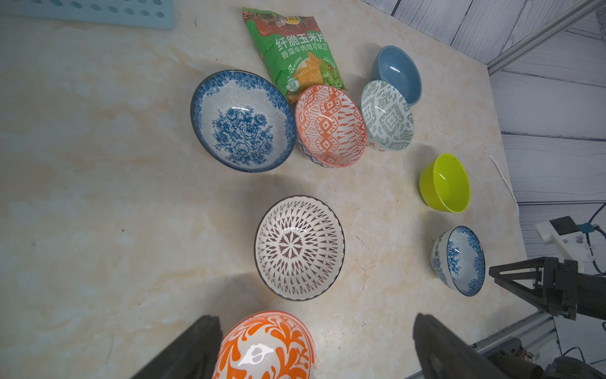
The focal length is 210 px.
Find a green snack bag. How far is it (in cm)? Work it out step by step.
Position in the image: (289, 40)
Edges: (264, 62), (322, 34)
Span in pixels = sqrt((322 - 264)^2 + (62 - 34)^2) = 64 px
Physical span: about 10.5 cm
Distance from the camera = focal length * physical span / span in pixels = 210 * 10.5 / 64 = 34.5 cm
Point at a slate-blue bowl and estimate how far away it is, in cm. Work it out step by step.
Position in the image: (394, 69)
Edges: (376, 57), (421, 88)
Span in pixels = sqrt((421 - 376)^2 + (88 - 57)^2) = 55 px
Physical span: about 11.3 cm
Distance from the camera = focal length * physical span / span in pixels = 210 * 11.3 / 55 = 43.1 cm
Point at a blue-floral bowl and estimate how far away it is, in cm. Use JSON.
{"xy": [243, 119], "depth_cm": 29.7}
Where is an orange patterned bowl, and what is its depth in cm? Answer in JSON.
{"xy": [331, 128], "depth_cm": 34.7}
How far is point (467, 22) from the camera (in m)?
0.56
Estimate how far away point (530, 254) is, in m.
0.61
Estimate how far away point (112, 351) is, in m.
0.21
